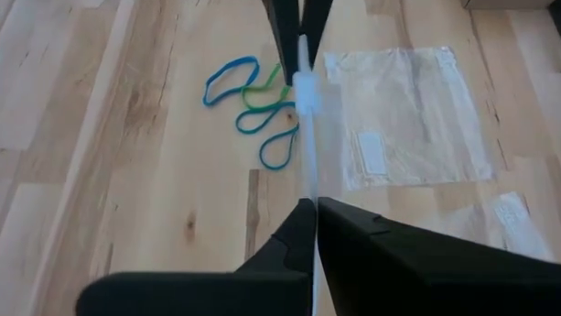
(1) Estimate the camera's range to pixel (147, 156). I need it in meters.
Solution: 0.297 meters or so.
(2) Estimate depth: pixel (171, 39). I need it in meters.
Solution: It's roughly 0.351 meters from the lens.
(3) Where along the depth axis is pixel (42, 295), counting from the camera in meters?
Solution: Pixel (42, 295) sits about 0.251 meters away.
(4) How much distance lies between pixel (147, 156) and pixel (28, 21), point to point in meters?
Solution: They're about 0.249 meters apart.
